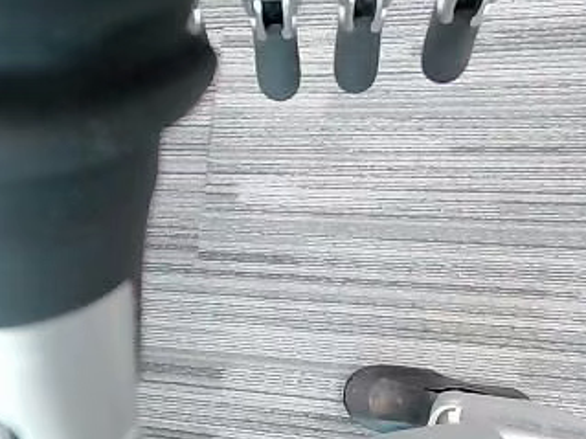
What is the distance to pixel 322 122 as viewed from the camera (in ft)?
2.242

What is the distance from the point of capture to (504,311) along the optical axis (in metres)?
0.600

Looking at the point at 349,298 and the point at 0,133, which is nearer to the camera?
the point at 0,133

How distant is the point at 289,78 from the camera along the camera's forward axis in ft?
0.689

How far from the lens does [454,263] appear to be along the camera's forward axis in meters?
0.617

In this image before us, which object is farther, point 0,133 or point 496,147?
point 496,147

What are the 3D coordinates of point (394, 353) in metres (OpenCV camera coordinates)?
(0.103, 0.139, 0.600)

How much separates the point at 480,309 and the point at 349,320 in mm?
131

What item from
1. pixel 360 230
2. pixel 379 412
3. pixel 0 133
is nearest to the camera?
pixel 0 133

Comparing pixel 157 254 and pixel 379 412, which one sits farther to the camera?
pixel 157 254

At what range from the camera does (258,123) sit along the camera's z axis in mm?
699

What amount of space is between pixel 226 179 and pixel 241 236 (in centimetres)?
7.4

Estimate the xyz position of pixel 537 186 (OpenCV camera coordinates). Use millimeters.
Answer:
(253, -33, 628)

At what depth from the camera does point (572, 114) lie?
2.113 feet

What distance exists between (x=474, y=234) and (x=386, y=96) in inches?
7.30

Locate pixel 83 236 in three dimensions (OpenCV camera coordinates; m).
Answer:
(-0.021, 0.002, 0.057)

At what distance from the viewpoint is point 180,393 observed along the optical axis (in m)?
0.623

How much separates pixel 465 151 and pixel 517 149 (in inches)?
2.03

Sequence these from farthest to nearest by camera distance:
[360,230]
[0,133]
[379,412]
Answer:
[360,230], [379,412], [0,133]

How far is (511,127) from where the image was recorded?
2.127 ft

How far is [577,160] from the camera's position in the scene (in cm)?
63.0

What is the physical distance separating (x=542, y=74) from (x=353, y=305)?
1.066ft

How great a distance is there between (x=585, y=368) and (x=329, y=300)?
0.254m
